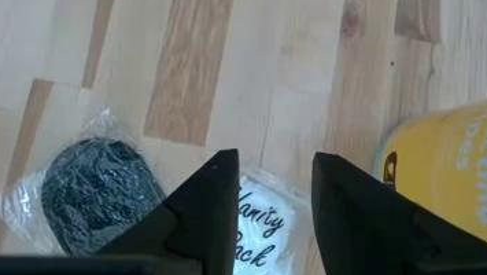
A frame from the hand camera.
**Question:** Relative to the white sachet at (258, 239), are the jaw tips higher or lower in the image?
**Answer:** higher

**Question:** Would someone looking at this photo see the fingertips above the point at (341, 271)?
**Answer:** yes

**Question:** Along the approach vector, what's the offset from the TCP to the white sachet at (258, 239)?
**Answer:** about 5.7 in

